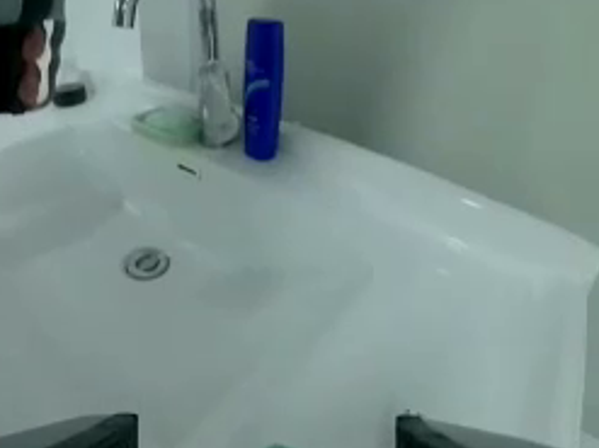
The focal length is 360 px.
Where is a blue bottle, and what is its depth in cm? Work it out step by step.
Pixel: (260, 88)
Opposite edges: (263, 20), (263, 161)
Size in the image = 161 − 20 = 141 px
Physical size ≈ 17.8 cm
Depth = focal length × physical size / size in the image = 360 × 17.8 / 141 = 45.4 cm
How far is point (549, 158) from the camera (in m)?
0.40
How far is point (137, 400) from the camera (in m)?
0.37
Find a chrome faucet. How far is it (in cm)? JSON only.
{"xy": [209, 35], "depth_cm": 43.3}
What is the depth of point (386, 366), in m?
0.28
